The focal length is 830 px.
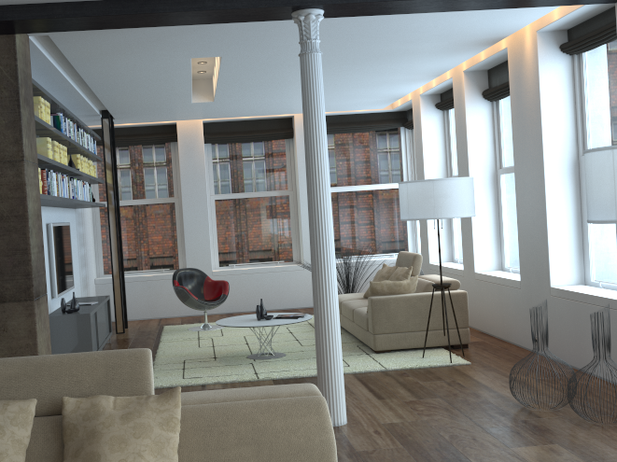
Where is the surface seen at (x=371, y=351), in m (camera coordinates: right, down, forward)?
(0.64, 1.25, 8.64)

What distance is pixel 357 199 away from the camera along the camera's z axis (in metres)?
13.3

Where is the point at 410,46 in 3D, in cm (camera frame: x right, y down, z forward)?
(95, -174, 791)

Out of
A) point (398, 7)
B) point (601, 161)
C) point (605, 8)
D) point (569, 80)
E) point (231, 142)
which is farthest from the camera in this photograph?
point (231, 142)

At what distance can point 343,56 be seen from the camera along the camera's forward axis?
26.8ft

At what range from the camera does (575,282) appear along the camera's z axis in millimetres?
7787

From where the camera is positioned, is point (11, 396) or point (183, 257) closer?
point (11, 396)

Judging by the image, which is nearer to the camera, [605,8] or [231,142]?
[605,8]

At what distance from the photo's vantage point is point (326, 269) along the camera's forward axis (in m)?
5.78

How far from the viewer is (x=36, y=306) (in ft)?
19.2

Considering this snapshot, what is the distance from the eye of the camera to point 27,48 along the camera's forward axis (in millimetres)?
6162

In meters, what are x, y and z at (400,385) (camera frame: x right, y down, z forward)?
(0.77, 1.30, 7.04)

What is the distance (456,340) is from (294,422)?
524 centimetres

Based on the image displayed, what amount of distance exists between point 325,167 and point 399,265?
4472mm

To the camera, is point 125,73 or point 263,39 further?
point 125,73

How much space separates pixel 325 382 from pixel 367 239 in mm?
7682

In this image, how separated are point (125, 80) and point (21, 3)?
3.24 m

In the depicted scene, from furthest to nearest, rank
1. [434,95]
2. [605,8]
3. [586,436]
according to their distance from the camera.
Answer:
[434,95] → [605,8] → [586,436]

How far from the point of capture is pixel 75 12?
5.40m

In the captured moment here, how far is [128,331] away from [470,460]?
7.27 m

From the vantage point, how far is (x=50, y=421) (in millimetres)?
3498

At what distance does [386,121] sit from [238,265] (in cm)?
328

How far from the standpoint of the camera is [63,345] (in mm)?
8352
